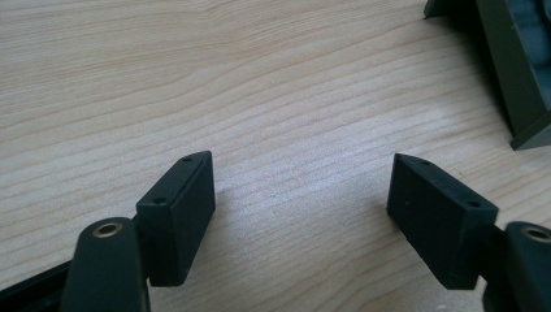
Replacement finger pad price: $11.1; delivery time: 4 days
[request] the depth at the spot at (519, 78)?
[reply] 0.119 meters
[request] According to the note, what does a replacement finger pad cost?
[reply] $11.1
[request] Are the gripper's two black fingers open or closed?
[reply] The gripper's fingers are open, with a gap between them.
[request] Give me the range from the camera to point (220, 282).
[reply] 0.097 meters
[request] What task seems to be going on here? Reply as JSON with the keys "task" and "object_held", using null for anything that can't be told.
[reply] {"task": null, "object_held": null}
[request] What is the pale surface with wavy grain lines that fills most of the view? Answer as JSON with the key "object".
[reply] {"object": "wood-grain tabletop"}
